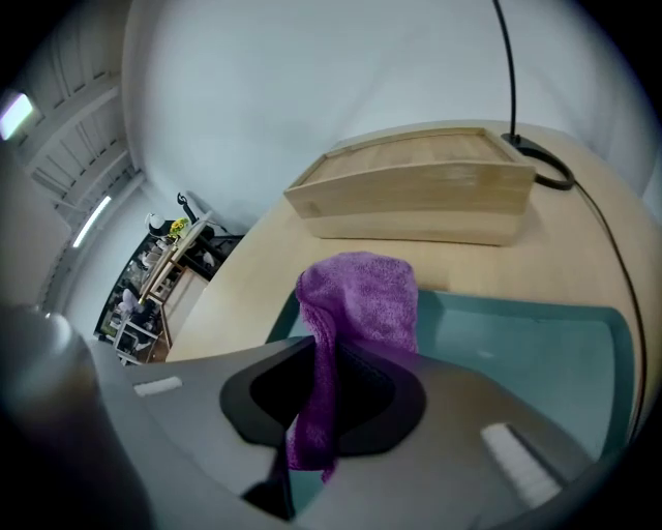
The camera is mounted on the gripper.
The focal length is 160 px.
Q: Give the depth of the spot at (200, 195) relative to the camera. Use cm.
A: 149.1
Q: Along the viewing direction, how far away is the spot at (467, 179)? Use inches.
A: 3.2
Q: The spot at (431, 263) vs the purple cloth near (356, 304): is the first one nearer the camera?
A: No.
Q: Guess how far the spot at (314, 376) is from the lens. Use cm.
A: 9.4
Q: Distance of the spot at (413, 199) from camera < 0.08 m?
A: No.
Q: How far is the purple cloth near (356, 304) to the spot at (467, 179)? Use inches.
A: 4.6
